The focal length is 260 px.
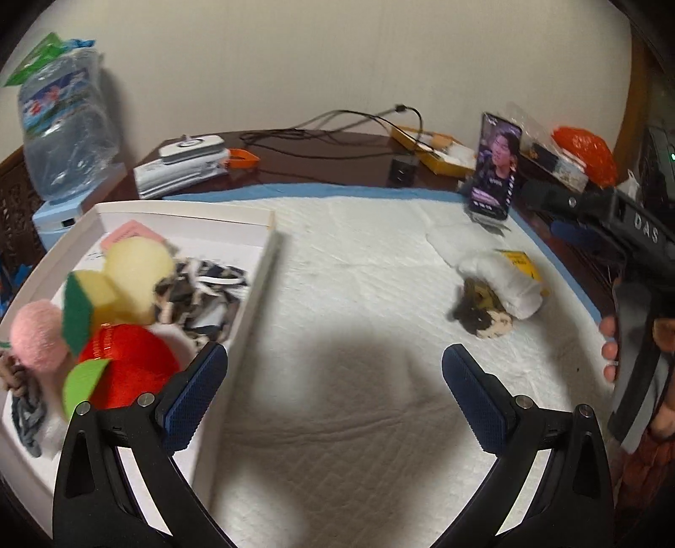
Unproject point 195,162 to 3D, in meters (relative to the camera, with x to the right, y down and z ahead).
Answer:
(-0.198, -0.161, 0.306)

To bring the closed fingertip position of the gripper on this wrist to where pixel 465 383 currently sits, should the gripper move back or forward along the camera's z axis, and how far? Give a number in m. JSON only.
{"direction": "back", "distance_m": 0.047}

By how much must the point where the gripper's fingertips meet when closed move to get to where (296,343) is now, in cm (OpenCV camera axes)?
(-2.6, 1.2, 4.5)

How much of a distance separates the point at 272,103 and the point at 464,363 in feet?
2.330

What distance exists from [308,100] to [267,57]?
0.168m

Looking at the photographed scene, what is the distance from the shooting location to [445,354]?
10.4cm

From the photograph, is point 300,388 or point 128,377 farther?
point 300,388

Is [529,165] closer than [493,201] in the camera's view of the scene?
No

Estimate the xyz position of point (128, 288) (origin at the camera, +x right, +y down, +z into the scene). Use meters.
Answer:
(-0.147, 0.009, 0.144)

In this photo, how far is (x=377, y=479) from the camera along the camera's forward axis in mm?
113

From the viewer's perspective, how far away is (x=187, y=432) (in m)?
0.065

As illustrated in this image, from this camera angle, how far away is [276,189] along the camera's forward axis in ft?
1.079

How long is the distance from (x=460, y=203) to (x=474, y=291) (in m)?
0.232

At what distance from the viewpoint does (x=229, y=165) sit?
1.147 feet

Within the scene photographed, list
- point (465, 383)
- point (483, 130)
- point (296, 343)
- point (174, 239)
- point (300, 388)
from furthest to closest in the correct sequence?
point (483, 130)
point (174, 239)
point (296, 343)
point (300, 388)
point (465, 383)

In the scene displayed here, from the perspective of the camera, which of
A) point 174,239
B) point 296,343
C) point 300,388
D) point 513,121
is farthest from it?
point 513,121

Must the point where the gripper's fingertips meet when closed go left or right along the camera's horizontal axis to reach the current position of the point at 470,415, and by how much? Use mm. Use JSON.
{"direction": "right", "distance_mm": 50}

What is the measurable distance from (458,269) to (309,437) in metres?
0.212

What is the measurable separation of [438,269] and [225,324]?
20.3cm

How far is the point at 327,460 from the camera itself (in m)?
0.120

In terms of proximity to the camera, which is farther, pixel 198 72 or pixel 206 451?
pixel 198 72

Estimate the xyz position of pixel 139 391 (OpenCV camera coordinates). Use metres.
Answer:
(-0.097, 0.058, 0.093)

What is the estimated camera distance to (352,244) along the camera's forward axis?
0.861 ft

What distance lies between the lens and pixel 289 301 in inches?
7.95

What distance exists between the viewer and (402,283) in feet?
0.757

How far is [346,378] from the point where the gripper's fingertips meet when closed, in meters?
0.045

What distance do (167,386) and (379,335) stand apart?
149 millimetres
